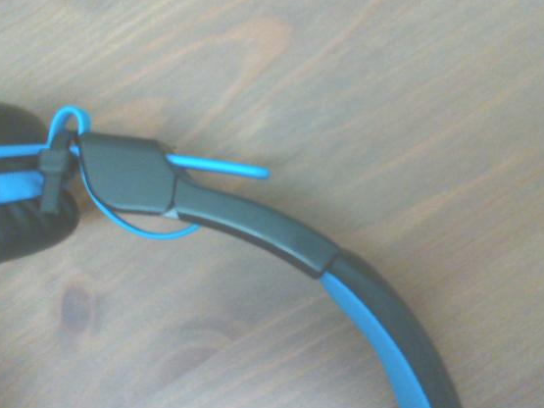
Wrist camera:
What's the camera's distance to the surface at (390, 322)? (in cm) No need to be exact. roughly 12 cm
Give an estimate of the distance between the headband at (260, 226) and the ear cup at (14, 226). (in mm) roughly 50 mm
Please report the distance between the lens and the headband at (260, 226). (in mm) roughly 128 mm
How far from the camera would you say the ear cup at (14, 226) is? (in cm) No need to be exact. roughly 12 cm
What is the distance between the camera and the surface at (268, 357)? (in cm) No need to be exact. roughly 15 cm
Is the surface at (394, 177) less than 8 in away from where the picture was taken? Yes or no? yes
